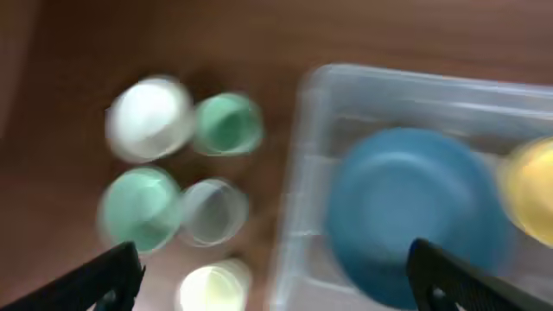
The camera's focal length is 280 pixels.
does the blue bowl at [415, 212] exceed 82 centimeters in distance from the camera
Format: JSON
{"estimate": false}
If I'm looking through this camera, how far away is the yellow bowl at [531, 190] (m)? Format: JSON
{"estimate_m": 0.333}
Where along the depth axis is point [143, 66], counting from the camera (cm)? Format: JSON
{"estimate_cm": 48.4}
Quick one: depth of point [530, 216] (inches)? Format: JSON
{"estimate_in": 12.8}
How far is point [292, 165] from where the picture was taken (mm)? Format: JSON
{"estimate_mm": 419}
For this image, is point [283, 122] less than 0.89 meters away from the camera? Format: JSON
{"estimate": true}
